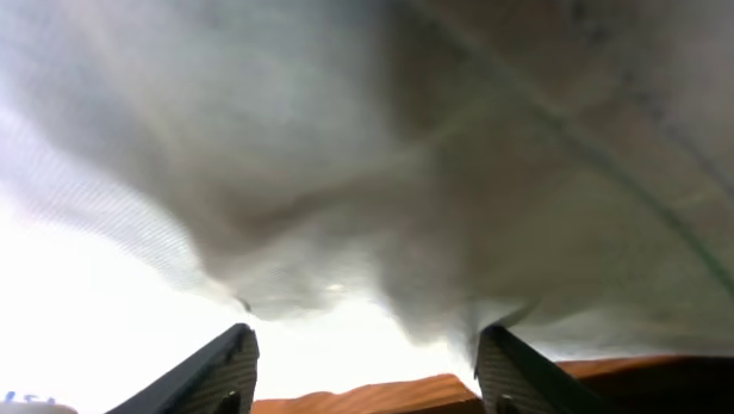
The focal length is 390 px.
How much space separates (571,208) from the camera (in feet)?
0.23

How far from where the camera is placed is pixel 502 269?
0.269ft

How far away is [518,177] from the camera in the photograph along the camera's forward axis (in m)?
0.07

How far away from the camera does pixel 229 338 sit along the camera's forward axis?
8.2 cm

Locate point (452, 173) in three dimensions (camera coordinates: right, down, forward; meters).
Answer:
(0.015, -0.006, 0.066)

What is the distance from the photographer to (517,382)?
73 mm

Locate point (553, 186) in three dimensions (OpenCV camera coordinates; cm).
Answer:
(3.2, -0.4, 6.7)

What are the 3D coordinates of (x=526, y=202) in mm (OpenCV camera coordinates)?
(29, -1, 69)

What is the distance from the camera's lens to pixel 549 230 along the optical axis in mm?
73

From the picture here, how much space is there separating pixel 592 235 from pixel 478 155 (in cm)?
3.0

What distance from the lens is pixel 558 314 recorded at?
0.297 feet

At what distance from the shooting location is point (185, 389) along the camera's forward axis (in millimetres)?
62

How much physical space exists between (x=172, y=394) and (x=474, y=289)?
6.2 cm

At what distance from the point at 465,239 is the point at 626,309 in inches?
1.71

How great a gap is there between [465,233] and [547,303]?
0.100 feet

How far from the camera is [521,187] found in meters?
0.07
